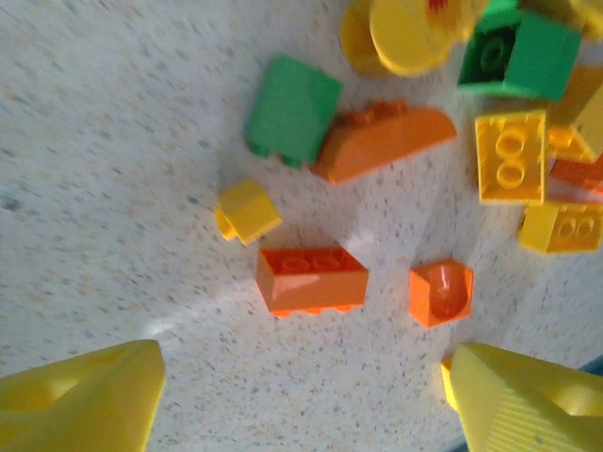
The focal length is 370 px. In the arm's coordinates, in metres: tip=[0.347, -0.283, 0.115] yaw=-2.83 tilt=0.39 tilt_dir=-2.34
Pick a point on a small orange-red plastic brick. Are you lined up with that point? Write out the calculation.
Small orange-red plastic brick: at (311, 280)
Where the gripper would land: (238, 240)
Offset right in the picture ≈ 0.027 m
Offset up in the picture ≈ -0.012 m
Picture right, in the arm's axes = (cos(yaw), sin(yaw)) = (cos(-2.83), sin(-2.83)) = (-0.952, -0.307)
Picture up, in the arm's axes = (-sin(yaw), cos(yaw)) = (0.307, -0.952)
Move = offset right × picture right + offset up × picture up = 0.027 × (-0.952, -0.307) + (-0.012) × (0.307, -0.952) = (-0.029, 0.003) m
New position = tip + move = (0.347, -0.283) + (-0.029, 0.003) = (0.318, -0.280) m
Length of the move = √((-0.029)² + 0.003²) = 0.029 m
Lined up (within 0.02 m)? 0.029 ≥ 0.02, so no
